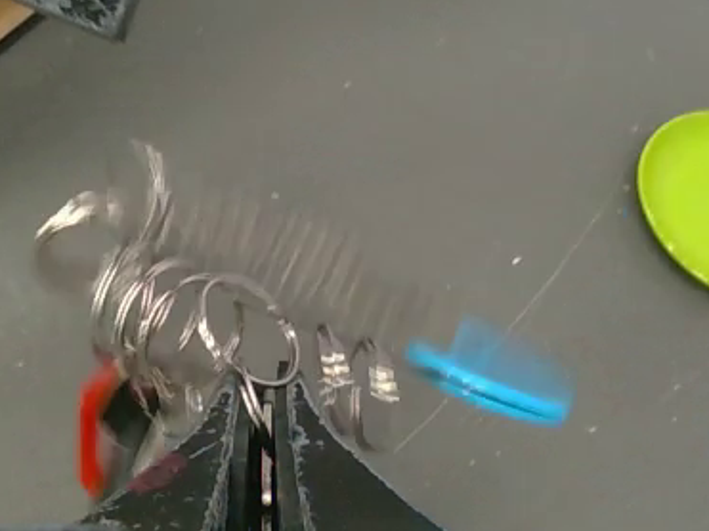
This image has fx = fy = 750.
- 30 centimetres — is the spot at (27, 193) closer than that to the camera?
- no
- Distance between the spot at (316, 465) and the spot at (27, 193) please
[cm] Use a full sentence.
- A string stretched from the spot at (316, 465) to the spot at (27, 193) would measure 40.9 centimetres.
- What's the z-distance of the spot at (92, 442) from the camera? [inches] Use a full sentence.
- The spot at (92, 442) has a depth from the camera of 15.3 inches.
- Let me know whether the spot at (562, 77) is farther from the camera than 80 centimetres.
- no
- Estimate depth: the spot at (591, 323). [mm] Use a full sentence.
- The z-distance from the camera to the spot at (591, 323) is 485 millimetres.
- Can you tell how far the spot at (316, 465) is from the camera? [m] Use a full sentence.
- The estimated depth of the spot at (316, 465) from the camera is 0.096 metres.
